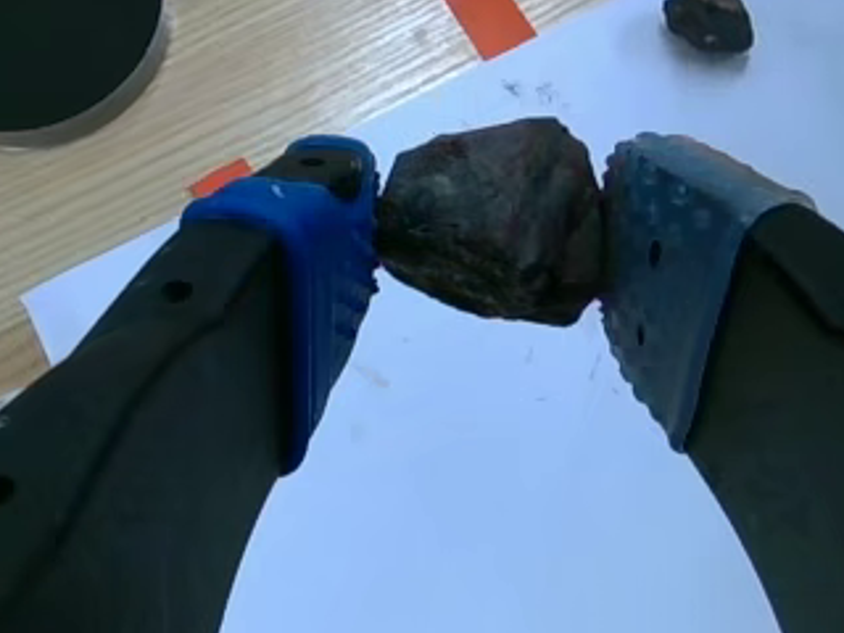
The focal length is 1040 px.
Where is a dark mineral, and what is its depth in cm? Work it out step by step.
Location: (489, 214)
Endpoints: (378, 221), (602, 221)
Size in pixels = 602 - 378 = 224 px
Real size ≈ 3.1 cm
Distance = focal length · real size / size in pixels = 1040 · 3.1 / 224 = 14.4 cm
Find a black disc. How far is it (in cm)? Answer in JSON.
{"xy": [43, 25], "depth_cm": 33.4}
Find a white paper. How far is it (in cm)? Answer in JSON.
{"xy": [502, 605], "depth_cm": 27.2}
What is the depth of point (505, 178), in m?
0.136
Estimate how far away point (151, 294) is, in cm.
10.3
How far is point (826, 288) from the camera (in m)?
0.100
